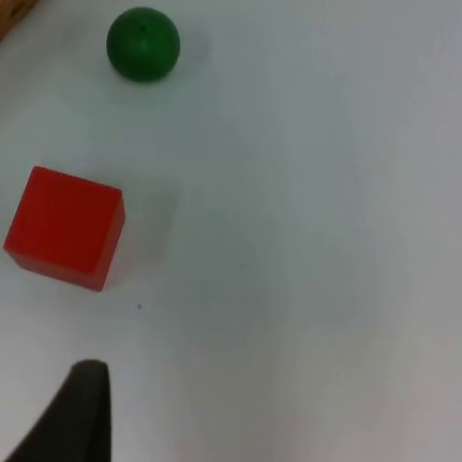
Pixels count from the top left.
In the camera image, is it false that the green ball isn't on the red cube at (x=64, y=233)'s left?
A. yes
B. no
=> B
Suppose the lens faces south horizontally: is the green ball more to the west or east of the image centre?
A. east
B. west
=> A
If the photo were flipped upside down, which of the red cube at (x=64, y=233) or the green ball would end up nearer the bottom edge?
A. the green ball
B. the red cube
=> A
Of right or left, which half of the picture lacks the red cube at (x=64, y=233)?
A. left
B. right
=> B
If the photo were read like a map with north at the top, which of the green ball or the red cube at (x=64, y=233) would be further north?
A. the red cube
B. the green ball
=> B
